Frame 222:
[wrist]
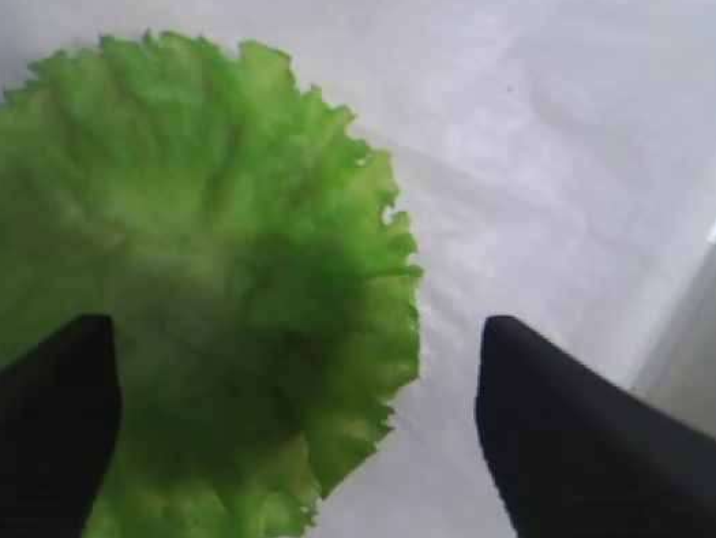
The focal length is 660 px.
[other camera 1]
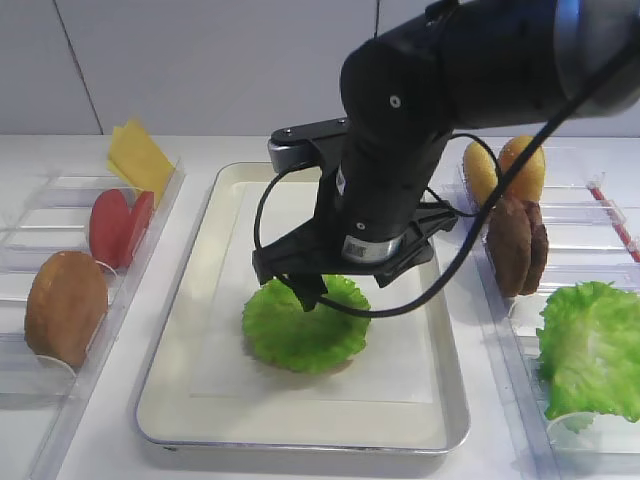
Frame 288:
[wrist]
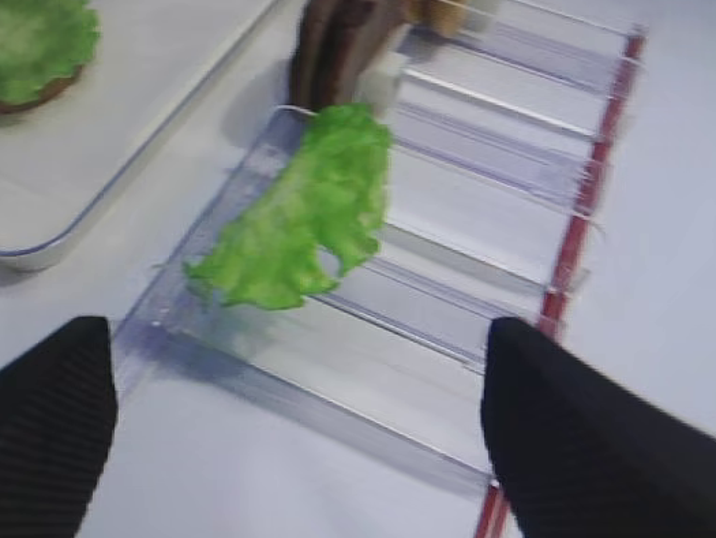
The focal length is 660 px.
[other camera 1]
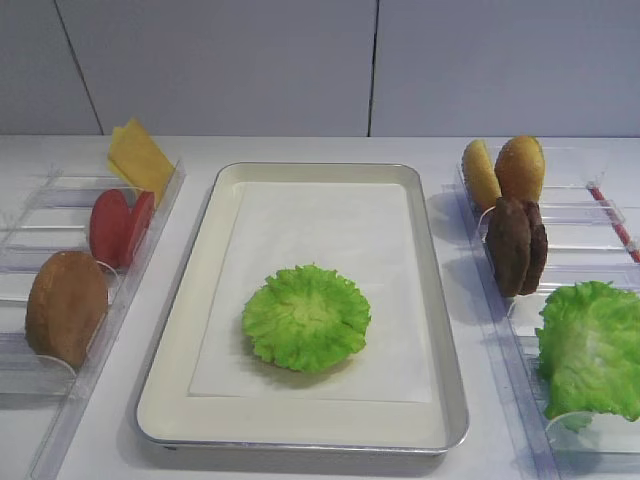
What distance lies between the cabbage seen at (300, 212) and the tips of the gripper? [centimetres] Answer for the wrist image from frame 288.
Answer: 15.3 centimetres
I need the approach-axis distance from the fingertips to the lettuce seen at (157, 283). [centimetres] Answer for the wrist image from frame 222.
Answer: 2.7 centimetres
